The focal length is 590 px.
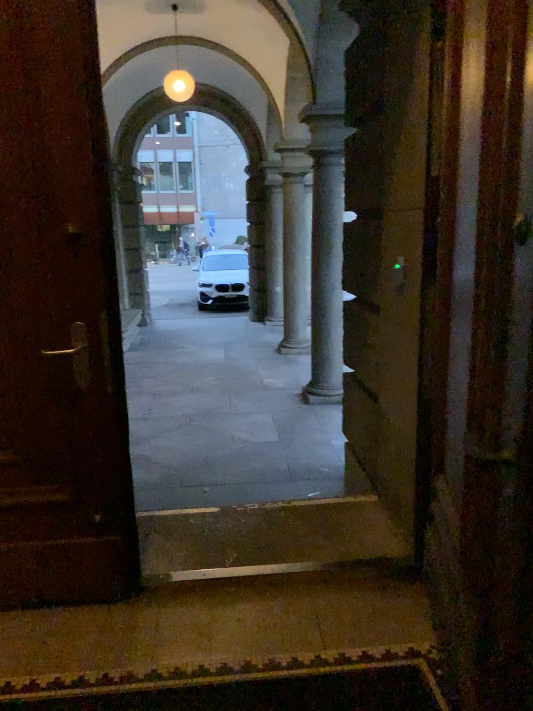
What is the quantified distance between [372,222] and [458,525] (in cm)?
196

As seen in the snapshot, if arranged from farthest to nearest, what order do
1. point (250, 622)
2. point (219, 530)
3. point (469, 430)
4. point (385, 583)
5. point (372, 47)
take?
1. point (372, 47)
2. point (219, 530)
3. point (385, 583)
4. point (250, 622)
5. point (469, 430)

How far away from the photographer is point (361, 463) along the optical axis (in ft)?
12.7

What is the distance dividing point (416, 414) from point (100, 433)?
1.28 meters

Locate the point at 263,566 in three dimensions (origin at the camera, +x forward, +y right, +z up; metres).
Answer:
(2.44, -0.01, -0.91)

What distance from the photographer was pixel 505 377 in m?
1.13

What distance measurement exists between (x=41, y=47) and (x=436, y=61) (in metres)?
1.31

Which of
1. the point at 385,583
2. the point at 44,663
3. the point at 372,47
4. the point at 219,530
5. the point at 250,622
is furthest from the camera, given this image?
the point at 372,47

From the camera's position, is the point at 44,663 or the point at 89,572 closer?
the point at 44,663

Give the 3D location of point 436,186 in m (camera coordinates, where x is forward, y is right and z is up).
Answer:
(2.11, 0.61, 0.58)

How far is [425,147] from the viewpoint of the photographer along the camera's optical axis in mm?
2230

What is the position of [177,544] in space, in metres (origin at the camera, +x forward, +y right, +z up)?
(2.61, -0.39, -0.87)

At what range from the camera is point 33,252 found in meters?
2.05

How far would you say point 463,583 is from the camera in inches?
57.9

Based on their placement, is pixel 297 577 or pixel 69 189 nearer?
pixel 69 189

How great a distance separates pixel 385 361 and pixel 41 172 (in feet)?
5.76

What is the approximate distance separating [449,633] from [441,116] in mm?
1664

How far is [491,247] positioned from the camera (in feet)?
3.88

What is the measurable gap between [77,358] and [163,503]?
107 inches

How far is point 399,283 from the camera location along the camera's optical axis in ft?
8.61

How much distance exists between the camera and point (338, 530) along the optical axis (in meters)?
2.74

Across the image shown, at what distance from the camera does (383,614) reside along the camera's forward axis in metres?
2.20

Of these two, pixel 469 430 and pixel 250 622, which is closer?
pixel 469 430
